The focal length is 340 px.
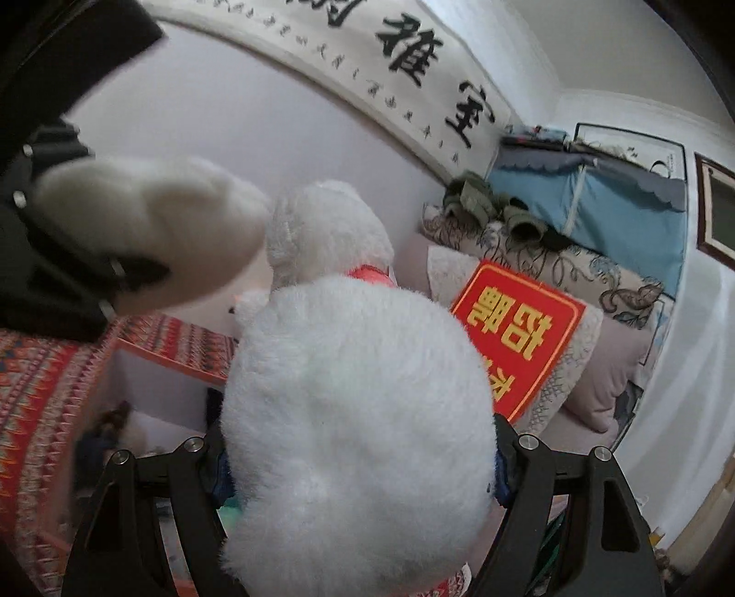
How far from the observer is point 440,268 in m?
0.803

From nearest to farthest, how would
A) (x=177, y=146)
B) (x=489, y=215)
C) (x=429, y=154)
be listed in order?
(x=177, y=146) → (x=489, y=215) → (x=429, y=154)

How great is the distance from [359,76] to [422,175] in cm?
47.3

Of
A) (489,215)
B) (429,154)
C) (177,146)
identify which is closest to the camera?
(177,146)

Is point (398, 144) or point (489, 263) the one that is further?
point (398, 144)

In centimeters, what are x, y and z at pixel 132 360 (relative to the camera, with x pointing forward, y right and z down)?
(36.9, -38.9, 7.6)

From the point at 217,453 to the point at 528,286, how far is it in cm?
67.5

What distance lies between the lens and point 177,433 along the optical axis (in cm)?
39.0

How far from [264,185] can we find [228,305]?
15.19 inches

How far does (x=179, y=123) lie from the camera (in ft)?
1.923

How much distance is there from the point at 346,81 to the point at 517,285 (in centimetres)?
86.0

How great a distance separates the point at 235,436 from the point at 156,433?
1.500 feet

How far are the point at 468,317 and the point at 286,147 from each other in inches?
28.55

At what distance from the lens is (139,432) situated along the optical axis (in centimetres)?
33.2

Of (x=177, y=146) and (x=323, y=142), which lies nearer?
(x=177, y=146)

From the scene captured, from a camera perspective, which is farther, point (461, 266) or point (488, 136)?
point (488, 136)

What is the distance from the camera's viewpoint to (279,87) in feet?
2.268

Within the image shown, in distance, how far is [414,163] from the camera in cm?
104.1

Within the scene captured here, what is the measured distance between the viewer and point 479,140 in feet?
3.772

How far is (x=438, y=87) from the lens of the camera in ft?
3.104

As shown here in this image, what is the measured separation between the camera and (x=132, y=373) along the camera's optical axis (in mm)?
373

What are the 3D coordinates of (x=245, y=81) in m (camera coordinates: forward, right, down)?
(0.631, -0.372, -0.710)

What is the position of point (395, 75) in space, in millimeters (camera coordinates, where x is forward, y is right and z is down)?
(847, 102, -907)
